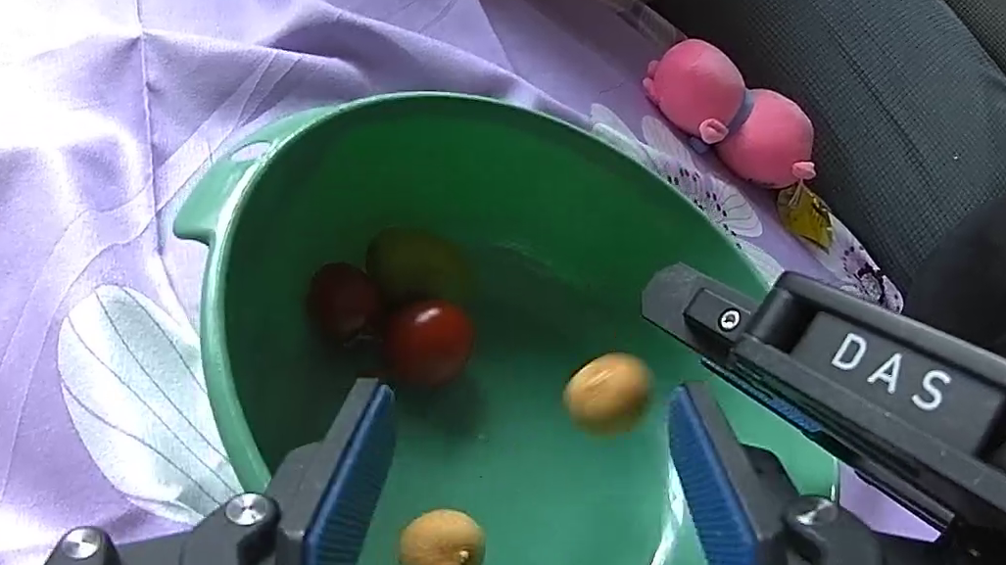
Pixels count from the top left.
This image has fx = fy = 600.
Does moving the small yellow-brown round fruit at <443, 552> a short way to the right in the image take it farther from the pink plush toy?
no
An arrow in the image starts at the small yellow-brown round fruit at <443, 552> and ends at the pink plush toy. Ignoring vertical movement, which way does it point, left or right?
right
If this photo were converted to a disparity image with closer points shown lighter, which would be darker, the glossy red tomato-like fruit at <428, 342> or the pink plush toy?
the pink plush toy
